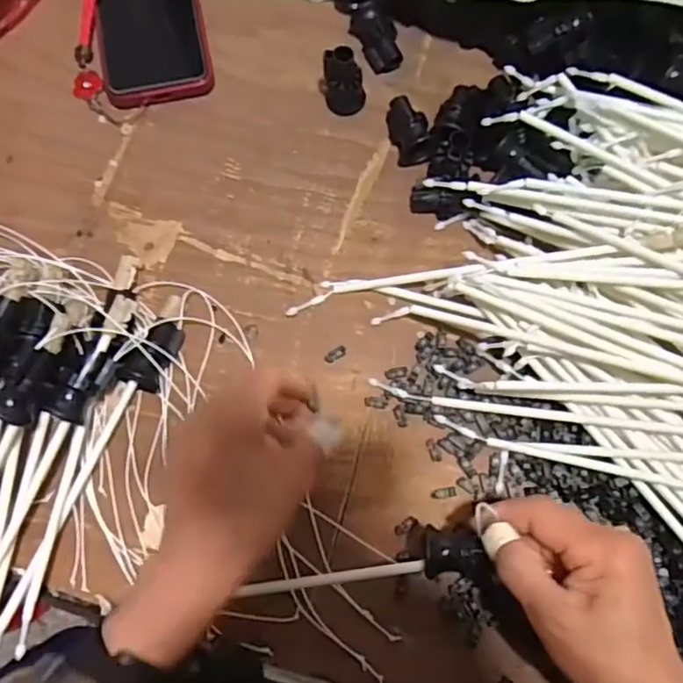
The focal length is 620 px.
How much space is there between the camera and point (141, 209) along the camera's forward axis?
0.446m

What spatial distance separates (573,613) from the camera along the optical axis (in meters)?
0.284

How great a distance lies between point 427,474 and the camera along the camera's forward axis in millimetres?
397

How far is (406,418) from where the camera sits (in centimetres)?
40.7

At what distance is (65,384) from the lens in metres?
0.370

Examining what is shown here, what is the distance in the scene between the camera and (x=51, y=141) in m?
0.458

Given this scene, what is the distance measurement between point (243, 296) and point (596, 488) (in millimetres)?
264

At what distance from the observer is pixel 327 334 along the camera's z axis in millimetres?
425

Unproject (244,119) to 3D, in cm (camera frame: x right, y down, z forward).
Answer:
(-7.3, -16.7, 46.4)

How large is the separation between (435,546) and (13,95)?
1.460 ft

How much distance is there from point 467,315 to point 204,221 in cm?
19.9

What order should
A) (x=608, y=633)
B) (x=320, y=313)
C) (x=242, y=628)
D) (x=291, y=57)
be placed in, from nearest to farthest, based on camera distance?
(x=608, y=633) < (x=242, y=628) < (x=320, y=313) < (x=291, y=57)

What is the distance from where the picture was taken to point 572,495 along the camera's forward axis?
1.279 feet

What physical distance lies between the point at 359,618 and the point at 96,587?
0.532ft

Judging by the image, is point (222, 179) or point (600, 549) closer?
point (600, 549)

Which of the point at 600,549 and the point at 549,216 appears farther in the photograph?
the point at 549,216

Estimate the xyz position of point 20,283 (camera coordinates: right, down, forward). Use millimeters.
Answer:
(-191, -34, 366)

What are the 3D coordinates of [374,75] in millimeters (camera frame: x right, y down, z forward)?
(25, -204, 474)

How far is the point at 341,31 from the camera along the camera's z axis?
479mm

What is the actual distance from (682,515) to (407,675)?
0.187 meters

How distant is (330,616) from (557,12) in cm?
42.6

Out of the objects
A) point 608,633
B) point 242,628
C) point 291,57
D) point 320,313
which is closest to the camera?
point 608,633

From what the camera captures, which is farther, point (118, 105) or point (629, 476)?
point (118, 105)
